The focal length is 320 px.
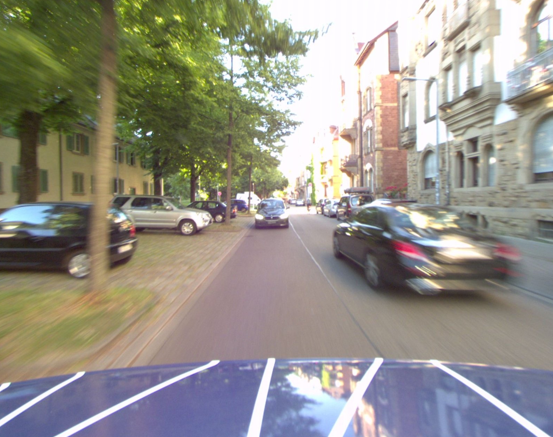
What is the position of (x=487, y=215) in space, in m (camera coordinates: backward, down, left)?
(-12.22, -0.14, -7.98)

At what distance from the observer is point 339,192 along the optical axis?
5356 centimetres

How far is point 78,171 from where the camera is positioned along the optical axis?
840 inches

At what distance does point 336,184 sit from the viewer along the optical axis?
53.5 meters

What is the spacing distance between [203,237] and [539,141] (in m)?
12.4

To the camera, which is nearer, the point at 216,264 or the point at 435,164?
the point at 216,264

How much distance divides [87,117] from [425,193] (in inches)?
668

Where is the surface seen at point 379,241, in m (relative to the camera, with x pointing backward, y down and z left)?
(-5.22, 0.36, -1.65)

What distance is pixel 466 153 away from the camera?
13.5 meters

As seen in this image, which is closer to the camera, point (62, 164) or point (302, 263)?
point (302, 263)

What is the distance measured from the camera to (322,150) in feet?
179

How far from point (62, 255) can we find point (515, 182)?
13132mm

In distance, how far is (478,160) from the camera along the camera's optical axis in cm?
1278

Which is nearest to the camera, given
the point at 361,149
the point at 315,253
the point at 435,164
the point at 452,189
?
the point at 315,253

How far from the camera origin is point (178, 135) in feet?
47.7

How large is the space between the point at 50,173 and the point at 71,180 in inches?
78.2

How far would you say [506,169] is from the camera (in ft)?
36.8

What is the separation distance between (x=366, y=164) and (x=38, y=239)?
25863mm

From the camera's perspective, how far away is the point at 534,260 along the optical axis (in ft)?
28.0

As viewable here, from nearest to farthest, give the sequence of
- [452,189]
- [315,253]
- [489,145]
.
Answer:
1. [315,253]
2. [489,145]
3. [452,189]

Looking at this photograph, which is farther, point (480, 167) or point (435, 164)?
point (435, 164)

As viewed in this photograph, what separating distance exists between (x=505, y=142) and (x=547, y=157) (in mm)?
1650

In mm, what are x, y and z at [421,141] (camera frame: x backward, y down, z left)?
(-17466, -4280, -7998)
